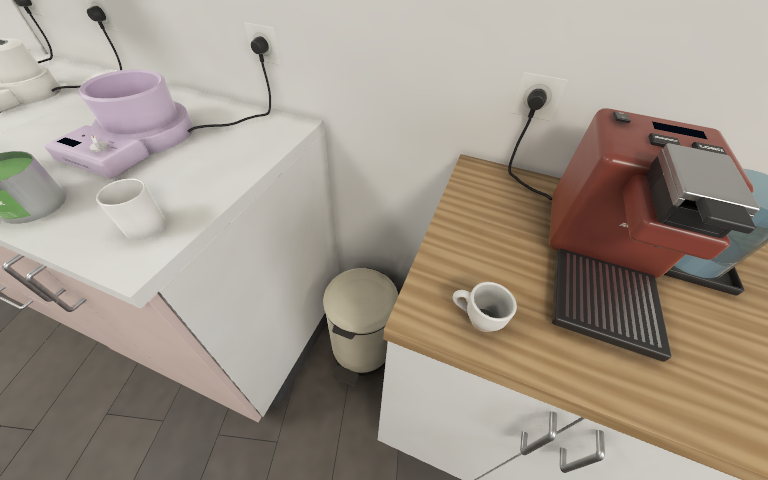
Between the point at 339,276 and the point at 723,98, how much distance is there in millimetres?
994

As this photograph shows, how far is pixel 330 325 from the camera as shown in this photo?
1.087 metres

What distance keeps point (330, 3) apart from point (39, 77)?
2.728ft

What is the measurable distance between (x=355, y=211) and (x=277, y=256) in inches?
12.44

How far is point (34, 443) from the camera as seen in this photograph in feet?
3.563

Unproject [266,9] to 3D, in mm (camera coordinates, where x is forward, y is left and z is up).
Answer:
(732, 261, 512)

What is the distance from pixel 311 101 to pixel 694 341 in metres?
0.897

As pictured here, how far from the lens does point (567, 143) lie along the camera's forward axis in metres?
0.687

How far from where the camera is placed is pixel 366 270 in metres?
1.152

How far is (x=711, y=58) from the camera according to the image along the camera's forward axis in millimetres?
520

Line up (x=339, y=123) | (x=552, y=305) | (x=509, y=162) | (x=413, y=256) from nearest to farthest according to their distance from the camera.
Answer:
(x=552, y=305), (x=509, y=162), (x=339, y=123), (x=413, y=256)

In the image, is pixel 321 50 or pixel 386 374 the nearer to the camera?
pixel 386 374

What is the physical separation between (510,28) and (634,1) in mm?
180

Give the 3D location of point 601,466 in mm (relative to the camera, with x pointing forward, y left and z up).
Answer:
(553, -365, -380)

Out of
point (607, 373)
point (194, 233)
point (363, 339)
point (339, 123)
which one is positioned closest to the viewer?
point (607, 373)

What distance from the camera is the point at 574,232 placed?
0.537 m

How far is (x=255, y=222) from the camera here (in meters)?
0.728

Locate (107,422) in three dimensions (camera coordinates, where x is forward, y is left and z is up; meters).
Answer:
(1.135, 0.953, -0.629)

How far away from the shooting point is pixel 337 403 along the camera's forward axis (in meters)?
1.204

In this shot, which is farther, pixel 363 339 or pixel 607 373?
pixel 363 339

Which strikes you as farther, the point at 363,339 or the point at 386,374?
the point at 363,339

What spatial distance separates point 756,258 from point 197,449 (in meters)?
1.535

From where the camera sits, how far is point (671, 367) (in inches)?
17.82
